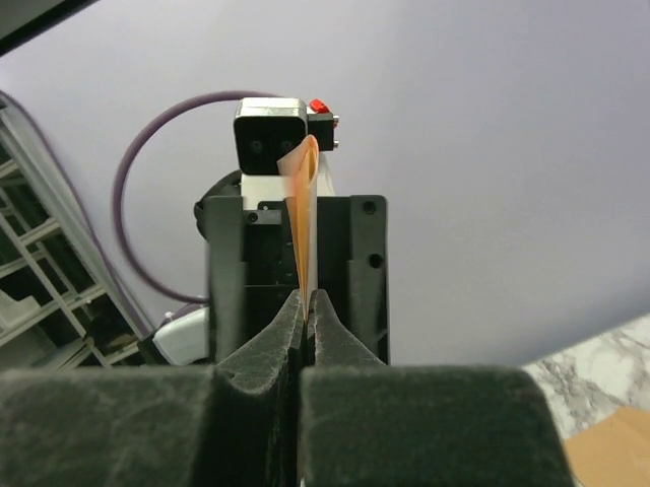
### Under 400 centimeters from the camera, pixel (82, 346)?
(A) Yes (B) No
(A)

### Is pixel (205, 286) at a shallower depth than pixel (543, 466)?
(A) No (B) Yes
(A)

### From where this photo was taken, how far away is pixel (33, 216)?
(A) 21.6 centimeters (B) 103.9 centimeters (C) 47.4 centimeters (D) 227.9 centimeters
(D)

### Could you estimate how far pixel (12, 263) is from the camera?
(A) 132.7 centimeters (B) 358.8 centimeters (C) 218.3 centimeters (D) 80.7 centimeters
(C)

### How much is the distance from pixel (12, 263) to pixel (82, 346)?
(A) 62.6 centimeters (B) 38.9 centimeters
(A)

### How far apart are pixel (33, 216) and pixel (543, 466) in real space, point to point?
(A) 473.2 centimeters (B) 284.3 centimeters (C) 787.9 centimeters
(B)

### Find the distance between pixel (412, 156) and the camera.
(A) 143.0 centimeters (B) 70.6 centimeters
(B)

